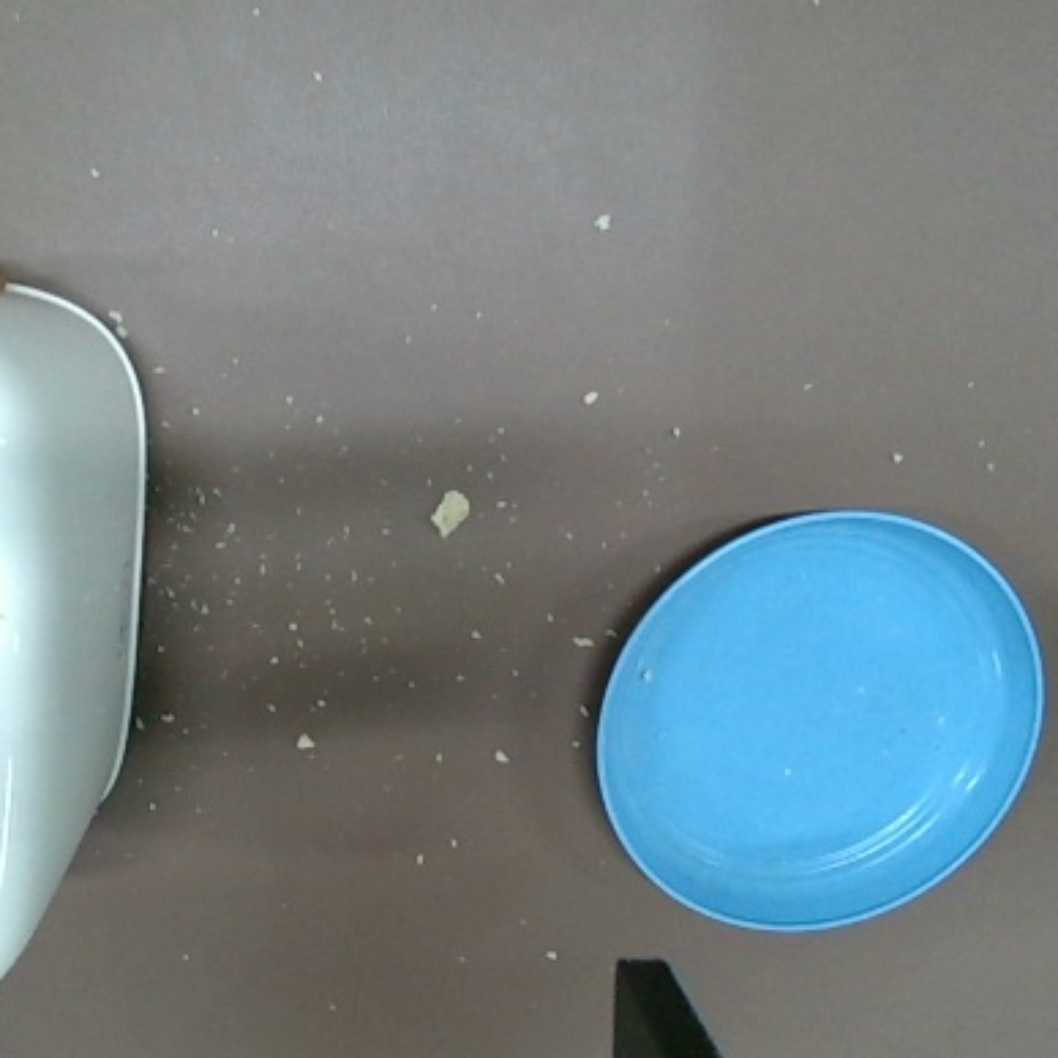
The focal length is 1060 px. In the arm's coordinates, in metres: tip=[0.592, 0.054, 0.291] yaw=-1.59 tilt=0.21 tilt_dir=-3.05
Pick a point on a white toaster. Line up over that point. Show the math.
White toaster: pixel (12, 546)
Where the gripper would land: (332, 523)
Offset right in the picture ≈ -0.084 m
Offset up in the picture ≈ 0.034 m (measured parallel to the ground, though from here the point appears below the landing spot)
Picture right, in the arm's axes = (cos(yaw), sin(yaw)) = (cos(-1.59), sin(-1.59)) = (-0.019, -1.000)
Picture up, in the arm's axes = (-sin(yaw), cos(yaw)) = (1.000, -0.019)
Move = offset right · picture right + offset up · picture up = -0.084 · (-0.019, -1.000) + 0.034 · (1.000, -0.019) = (0.036, 0.083) m
Target = tip + move = (0.592, 0.054) + (0.036, 0.083) = (0.628, 0.137) m
Distance to move = √(0.036² + 0.083²) = 0.090 m
Lined up before moving (within 0.02 m)? 0.090 ≥ 0.02, so no
